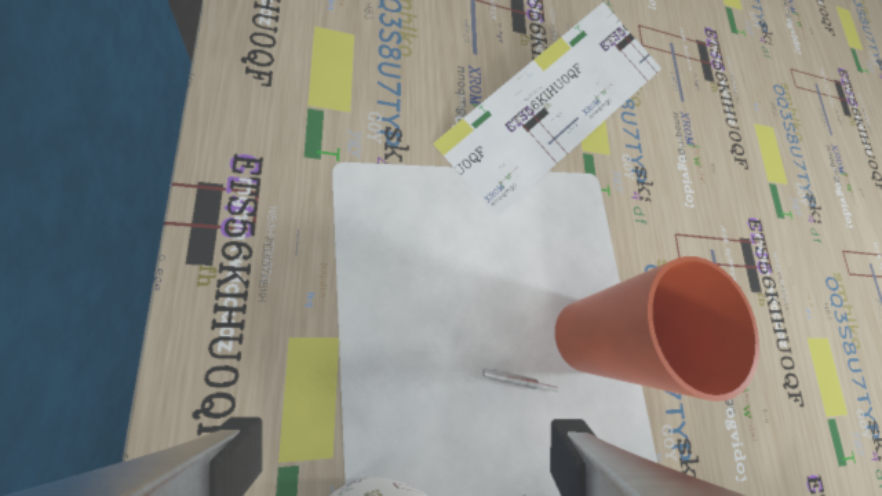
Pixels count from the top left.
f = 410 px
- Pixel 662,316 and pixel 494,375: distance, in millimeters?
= 126
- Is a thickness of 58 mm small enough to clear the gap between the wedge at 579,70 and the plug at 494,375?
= yes
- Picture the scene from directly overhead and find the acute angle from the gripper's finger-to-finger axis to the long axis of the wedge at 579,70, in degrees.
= 45
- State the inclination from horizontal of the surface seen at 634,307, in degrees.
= 84
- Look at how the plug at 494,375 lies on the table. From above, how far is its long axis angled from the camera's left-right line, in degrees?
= 12
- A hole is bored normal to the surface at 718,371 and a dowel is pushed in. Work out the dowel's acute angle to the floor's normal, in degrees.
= 83
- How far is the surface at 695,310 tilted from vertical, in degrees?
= 7
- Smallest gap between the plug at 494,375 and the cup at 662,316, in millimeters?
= 20
